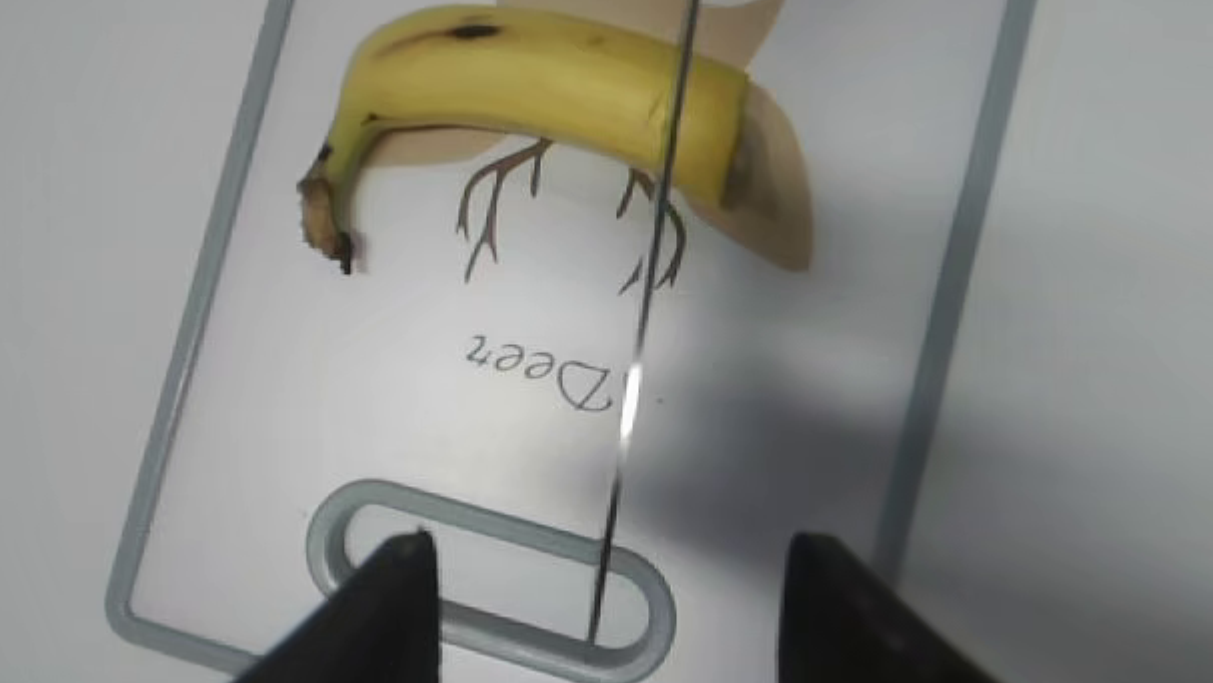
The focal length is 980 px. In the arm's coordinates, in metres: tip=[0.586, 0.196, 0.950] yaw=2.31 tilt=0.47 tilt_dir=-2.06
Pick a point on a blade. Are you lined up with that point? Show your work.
Blade: pixel (667, 175)
Where the gripper would land: (697, 506)
Gap right in the picture ~ -0.007 m
Gap up in the picture ~ 0.092 m
Picture right, in the arm's axes = (cos(yaw), sin(yaw)) = (cos(2.31), sin(2.31)) = (-0.674, 0.739)
Picture up, in the arm's axes = (-sin(yaw), cos(yaw)) = (-0.739, -0.674)
Move = gap right * picture right + gap up * picture up = -0.007 * (-0.674, 0.739) + 0.092 * (-0.739, -0.674) = (-0.063, -0.067) m
Target = tip + move = (0.586, 0.196) + (-0.063, -0.067) = (0.523, 0.129) m
Length of the move = sqrt((-0.063)**2 + (-0.067)**2) = 0.092 m
Lined up (within 0.02 m)? 0.092 >= 0.02, so no
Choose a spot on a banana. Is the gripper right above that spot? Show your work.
Banana: pixel (541, 75)
Where the gripper would land: (697, 506)
Gap right in the picture ~ -0.040 m
Gap up in the picture ~ 0.116 m
Picture right, in the arm's axes = (cos(yaw), sin(yaw)) = (cos(2.31), sin(2.31)) = (-0.674, 0.739)
Picture up, in the arm's axes = (-sin(yaw), cos(yaw)) = (-0.739, -0.674)
Move = gap right * picture right + gap up * picture up = -0.040 * (-0.674, 0.739) + 0.116 * (-0.739, -0.674) = (-0.059, -0.108) m
Target = tip + move = (0.586, 0.196) + (-0.059, -0.108) = (0.527, 0.088) m
Length of the move = sqrt((-0.059)**2 + (-0.108)**2) = 0.123 m
Lined up (within 0.02 m)? 0.123 >= 0.02, so no
